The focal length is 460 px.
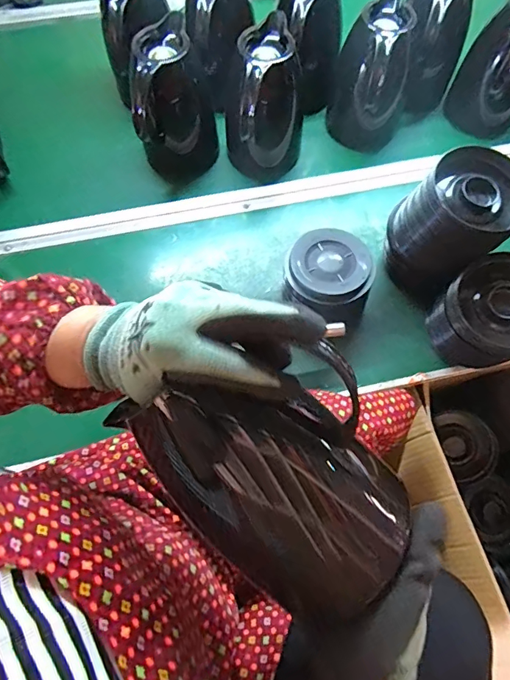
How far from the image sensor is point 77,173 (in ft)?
2.60

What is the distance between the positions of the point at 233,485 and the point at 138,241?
494mm

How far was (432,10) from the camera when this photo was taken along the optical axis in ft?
2.14

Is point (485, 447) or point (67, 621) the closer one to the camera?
point (67, 621)

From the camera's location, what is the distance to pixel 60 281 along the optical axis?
34.8 centimetres

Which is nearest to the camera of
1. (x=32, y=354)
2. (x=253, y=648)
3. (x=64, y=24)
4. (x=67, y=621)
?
(x=67, y=621)

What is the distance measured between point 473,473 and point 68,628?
0.68 metres

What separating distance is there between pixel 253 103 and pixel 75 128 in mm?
381

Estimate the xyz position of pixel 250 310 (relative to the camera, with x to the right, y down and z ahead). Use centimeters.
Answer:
(-0.2, -1.8, 26.9)

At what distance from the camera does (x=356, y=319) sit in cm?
65.8

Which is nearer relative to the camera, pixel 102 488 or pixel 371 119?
pixel 102 488

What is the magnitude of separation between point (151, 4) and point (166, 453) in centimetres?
66.9

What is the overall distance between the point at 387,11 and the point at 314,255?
0.39 metres

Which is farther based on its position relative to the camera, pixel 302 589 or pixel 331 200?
pixel 331 200

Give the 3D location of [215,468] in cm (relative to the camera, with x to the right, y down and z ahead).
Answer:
(-3.0, 9.7, 35.0)

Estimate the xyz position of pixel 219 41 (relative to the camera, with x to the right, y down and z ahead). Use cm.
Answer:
(-6.1, -51.6, 76.2)

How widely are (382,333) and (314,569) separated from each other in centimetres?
39.9

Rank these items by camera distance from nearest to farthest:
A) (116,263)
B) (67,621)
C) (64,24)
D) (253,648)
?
(67,621), (253,648), (116,263), (64,24)

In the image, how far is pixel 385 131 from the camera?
77.6 cm

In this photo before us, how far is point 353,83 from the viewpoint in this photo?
730mm

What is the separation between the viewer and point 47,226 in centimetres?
72.2

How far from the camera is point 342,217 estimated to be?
740 mm

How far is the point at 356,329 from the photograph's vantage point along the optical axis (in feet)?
2.15
